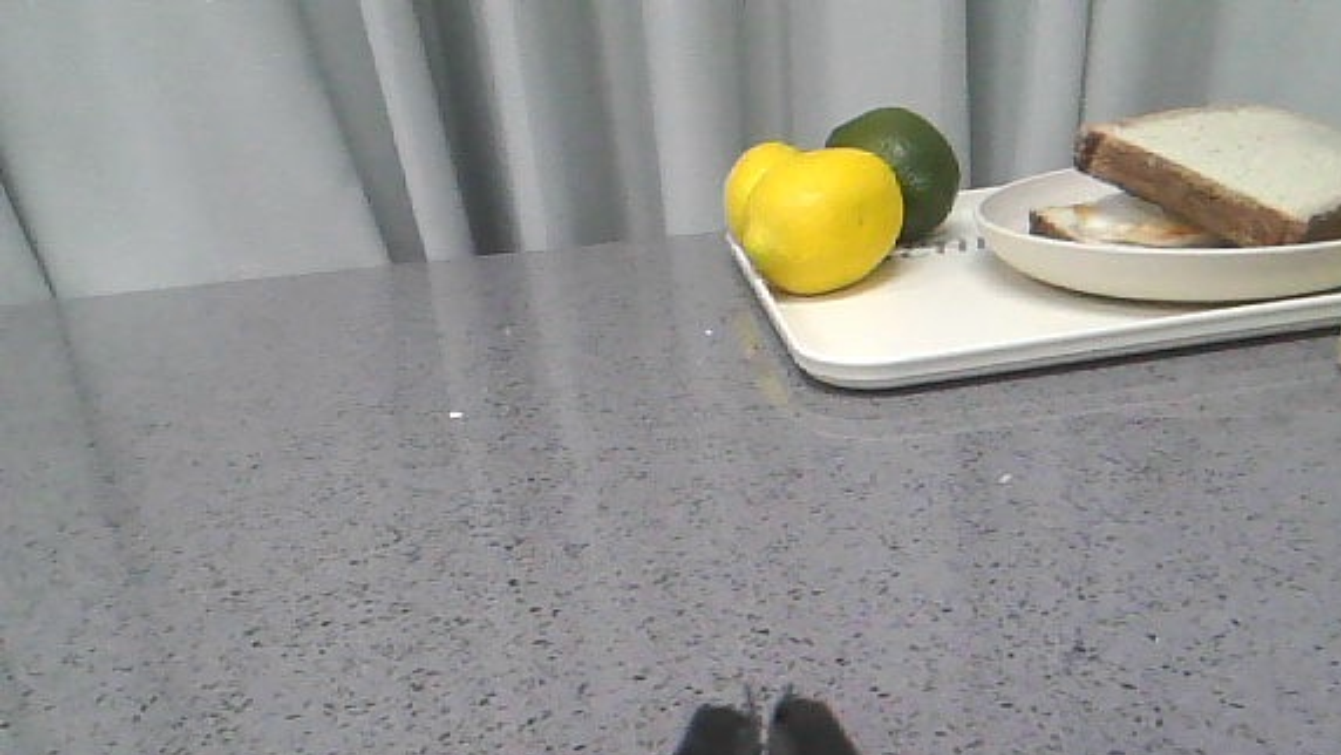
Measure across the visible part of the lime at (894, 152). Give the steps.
Actual size ≈ 6.9 cm
Edge pixels: (864, 114), (945, 217)
Size in pixels = √((945 − 864)² + (217 − 114)²) = 131 px
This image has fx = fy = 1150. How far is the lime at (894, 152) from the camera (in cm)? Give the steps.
Depth = focal length × actual size / size in pixels = 1150 × 6.9 / 131 = 60.6 cm
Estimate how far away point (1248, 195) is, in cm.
44.9
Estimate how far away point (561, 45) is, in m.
0.665
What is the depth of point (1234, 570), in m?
0.287
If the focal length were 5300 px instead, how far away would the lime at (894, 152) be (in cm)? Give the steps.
Depth = focal length × actual size / size in pixels = 5300 × 6.9 / 131 = 279.2 cm
